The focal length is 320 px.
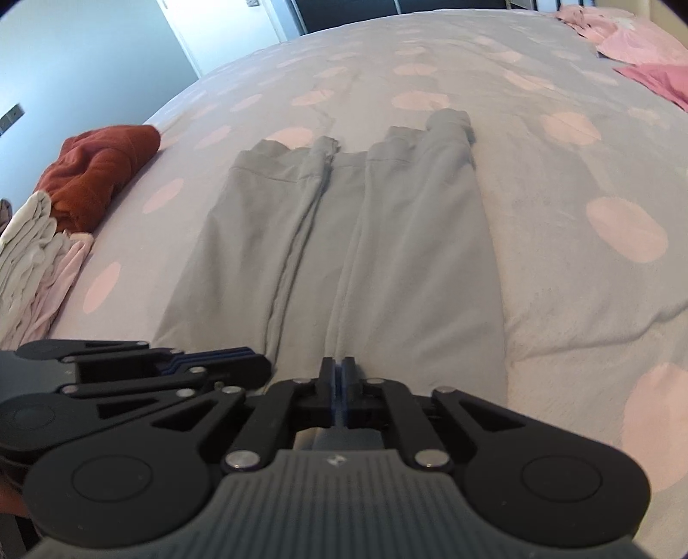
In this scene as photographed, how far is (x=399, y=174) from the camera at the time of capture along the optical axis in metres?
0.245

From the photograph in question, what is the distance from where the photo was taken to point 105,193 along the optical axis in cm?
41.1

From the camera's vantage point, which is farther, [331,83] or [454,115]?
[331,83]

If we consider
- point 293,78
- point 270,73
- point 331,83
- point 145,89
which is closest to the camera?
point 331,83

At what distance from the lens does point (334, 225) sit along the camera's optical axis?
0.239 meters

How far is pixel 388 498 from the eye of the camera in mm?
46

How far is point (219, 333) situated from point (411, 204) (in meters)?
0.160

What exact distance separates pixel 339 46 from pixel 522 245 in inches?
32.45

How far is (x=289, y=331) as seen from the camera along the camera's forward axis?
19.3 cm

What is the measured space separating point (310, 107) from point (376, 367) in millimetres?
410

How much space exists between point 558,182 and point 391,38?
2.327 ft

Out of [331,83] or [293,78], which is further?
[293,78]

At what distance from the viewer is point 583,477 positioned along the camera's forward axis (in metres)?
0.041

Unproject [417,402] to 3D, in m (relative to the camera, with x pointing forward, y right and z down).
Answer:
(0.081, 0.021, 0.031)

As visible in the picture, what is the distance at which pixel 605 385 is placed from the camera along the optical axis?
0.379 ft

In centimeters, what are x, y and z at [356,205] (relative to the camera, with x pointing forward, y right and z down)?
(24.5, 1.3, -6.4)

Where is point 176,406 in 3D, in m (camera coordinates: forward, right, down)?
(0.074, -0.043, 0.032)

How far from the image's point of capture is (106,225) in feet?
1.321

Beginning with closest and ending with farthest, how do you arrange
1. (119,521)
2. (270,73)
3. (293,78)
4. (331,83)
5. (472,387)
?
1. (119,521)
2. (472,387)
3. (331,83)
4. (293,78)
5. (270,73)

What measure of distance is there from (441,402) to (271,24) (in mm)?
2651

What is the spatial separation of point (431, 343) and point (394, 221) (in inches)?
3.91

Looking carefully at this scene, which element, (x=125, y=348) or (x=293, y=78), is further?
(x=293, y=78)

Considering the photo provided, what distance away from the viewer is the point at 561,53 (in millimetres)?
393
